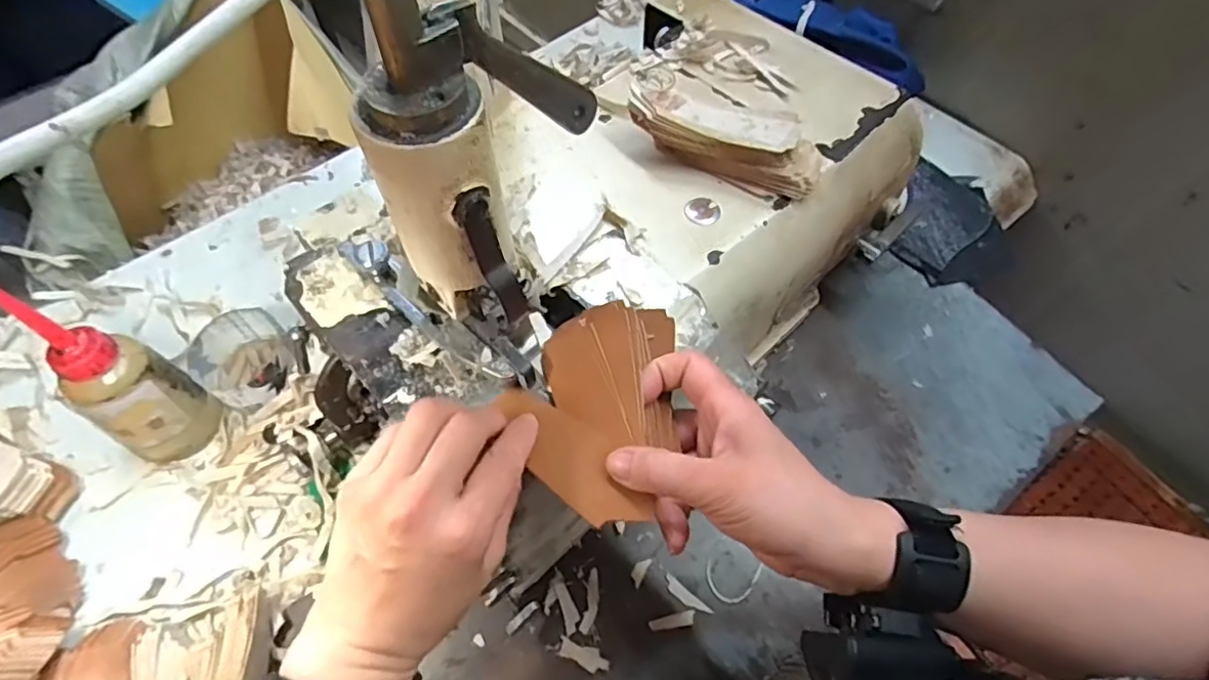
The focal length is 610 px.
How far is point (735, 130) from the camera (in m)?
0.410
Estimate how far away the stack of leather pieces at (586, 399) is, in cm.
32.7
